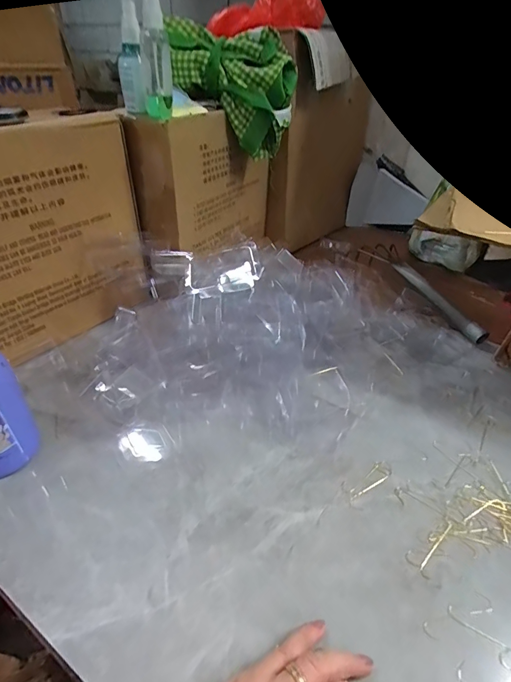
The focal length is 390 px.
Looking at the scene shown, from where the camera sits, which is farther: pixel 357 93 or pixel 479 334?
pixel 357 93

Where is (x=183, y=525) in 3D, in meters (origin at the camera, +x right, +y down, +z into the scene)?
(-0.065, 0.168, 0.355)

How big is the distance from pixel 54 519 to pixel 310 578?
23.6cm

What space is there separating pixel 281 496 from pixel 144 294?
37.0 cm

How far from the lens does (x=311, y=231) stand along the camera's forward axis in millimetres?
886

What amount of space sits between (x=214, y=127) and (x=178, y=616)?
591 millimetres

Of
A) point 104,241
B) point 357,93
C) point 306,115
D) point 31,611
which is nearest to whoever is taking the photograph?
point 31,611

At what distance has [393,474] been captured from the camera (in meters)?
0.41

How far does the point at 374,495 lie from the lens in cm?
38.7

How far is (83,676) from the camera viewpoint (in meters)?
0.27

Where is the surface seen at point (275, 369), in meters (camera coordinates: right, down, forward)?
(0.025, 0.036, 0.491)

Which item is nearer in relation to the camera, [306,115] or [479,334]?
[479,334]

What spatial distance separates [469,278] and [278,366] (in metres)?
0.54

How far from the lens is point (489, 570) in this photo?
332 mm

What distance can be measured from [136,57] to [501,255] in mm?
749

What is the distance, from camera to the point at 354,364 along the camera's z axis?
521mm

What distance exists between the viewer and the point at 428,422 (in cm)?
46.8

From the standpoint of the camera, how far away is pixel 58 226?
19.52 inches

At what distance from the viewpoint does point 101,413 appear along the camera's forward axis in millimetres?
447

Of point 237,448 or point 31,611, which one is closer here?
point 31,611

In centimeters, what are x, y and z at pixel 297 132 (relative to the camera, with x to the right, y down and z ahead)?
(7.7, -38.2, 71.6)

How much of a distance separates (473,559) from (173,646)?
257 mm

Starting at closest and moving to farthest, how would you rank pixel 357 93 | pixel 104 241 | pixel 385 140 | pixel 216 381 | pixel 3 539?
pixel 3 539
pixel 216 381
pixel 104 241
pixel 357 93
pixel 385 140
